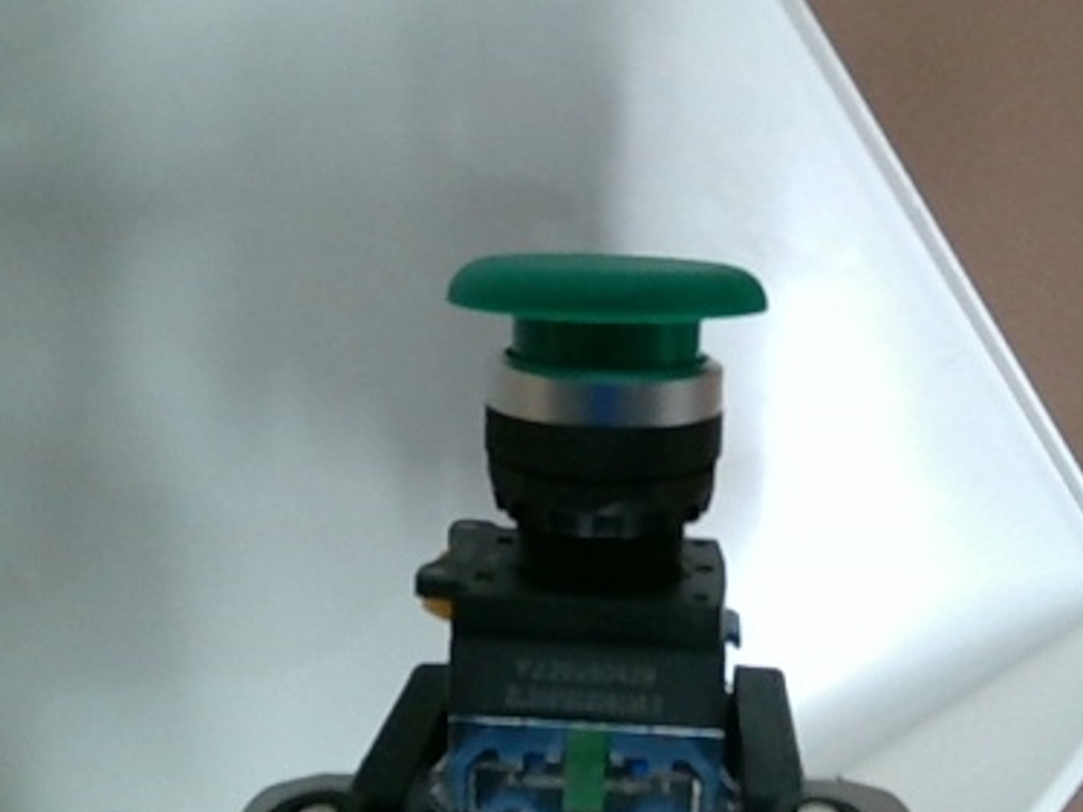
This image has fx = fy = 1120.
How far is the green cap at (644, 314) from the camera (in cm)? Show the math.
Real size ≈ 3.1 cm
Opposite edges: (474, 310), (737, 317)
Size in pixels = sqrt((737 - 474)^2 + (317 - 310)^2) = 263 px
Distance from the camera = focal length * real size / size in pixels = 1120 * 3.1 / 263 = 13.2 cm
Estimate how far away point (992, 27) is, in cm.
29.3
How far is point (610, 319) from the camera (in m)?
0.130
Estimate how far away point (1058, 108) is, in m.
0.295
